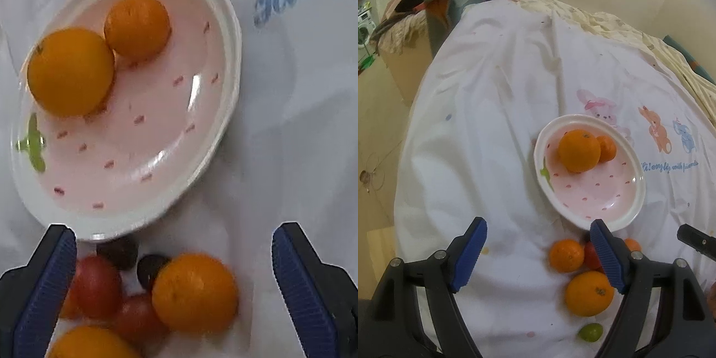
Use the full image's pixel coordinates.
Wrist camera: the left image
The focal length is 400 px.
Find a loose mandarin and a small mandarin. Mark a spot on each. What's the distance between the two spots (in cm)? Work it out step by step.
Loose mandarin: at (195, 292), depth ≈ 17.3 cm
Small mandarin: at (137, 27), depth ≈ 24.9 cm
Difference in the image plane ≈ 14.5 cm
Depth difference = 24.9 - 17.3 = 7.6 cm
Distance = √(difference in the image plane² + depth difference²) = √(14.5² + 7.6²) = 16.4 cm
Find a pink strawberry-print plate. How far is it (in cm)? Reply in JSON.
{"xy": [196, 166], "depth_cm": 19.9}
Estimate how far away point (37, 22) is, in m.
0.34
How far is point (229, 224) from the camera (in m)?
0.20
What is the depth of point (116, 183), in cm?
25.5
